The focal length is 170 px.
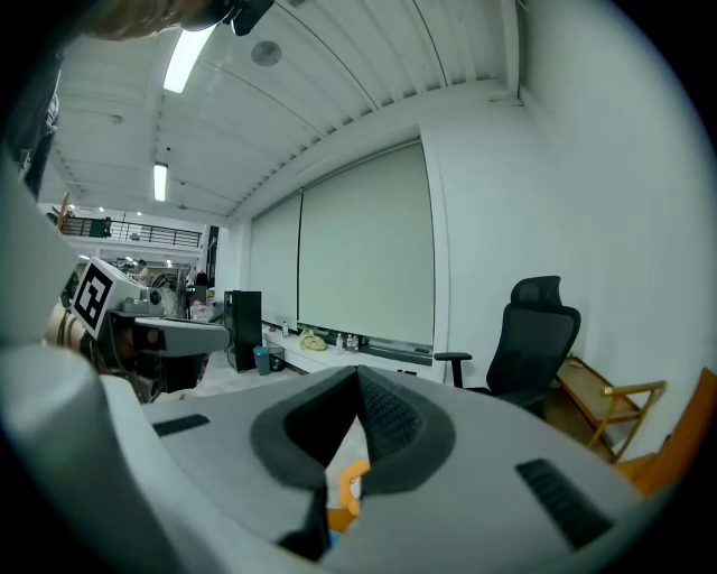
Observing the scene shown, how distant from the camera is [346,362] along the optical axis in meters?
1.53

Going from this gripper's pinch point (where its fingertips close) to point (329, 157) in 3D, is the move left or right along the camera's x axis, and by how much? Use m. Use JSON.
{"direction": "left", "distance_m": 0.289}

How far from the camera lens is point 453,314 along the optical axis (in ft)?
3.37

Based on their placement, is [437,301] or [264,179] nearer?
[437,301]

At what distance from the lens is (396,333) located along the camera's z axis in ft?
4.66

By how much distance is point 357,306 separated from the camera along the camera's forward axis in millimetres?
1638

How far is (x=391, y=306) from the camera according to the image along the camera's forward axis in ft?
4.74

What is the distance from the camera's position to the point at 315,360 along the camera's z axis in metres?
1.70

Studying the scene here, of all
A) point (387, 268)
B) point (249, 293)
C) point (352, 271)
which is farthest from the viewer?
point (249, 293)

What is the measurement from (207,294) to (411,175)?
17.281 ft

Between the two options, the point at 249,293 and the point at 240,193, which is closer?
the point at 249,293

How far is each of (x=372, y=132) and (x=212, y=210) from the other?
3780 mm

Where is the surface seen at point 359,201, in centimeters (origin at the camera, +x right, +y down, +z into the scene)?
(3.0, -88.7, 165.2)

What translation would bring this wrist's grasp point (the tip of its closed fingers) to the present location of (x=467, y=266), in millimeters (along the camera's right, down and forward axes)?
(732, -184, 874)

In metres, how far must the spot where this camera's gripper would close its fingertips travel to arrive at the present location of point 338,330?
1.72

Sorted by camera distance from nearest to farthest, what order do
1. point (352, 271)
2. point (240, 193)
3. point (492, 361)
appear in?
point (492, 361), point (352, 271), point (240, 193)

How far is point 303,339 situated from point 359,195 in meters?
1.70

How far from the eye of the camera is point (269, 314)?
2.60m

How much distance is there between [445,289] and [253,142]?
8.584ft

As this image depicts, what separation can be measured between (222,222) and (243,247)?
125.7 centimetres

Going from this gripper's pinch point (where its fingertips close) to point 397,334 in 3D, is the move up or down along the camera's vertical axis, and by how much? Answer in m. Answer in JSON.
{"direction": "down", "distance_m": 0.366}

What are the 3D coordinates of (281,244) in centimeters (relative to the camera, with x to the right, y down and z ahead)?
(-114.1, -63.5, 243.4)

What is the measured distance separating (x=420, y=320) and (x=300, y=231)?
184.6 cm

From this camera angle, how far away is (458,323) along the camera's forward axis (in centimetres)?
100.3

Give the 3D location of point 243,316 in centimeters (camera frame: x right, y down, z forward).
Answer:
(-137.7, 37.2, 183.5)

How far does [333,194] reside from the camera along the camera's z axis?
186.1cm
